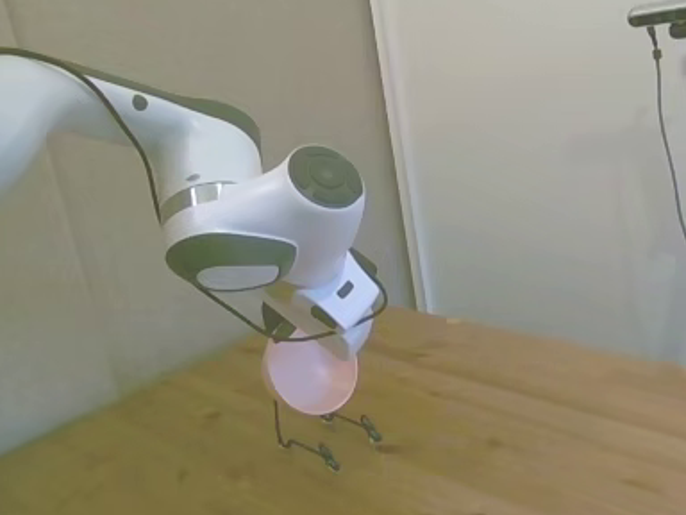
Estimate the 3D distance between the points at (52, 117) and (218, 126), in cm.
15.5
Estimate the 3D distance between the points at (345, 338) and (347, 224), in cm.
16.4
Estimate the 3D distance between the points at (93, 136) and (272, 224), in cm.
16.9
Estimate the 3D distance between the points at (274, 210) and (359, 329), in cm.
20.1
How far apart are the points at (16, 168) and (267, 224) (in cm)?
19.0
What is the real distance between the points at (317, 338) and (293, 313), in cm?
3.8
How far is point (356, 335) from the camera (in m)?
0.742
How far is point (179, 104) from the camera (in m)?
0.632
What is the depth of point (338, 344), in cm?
76.3
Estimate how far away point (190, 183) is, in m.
0.609
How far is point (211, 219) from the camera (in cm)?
59.0
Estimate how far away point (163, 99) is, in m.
0.619
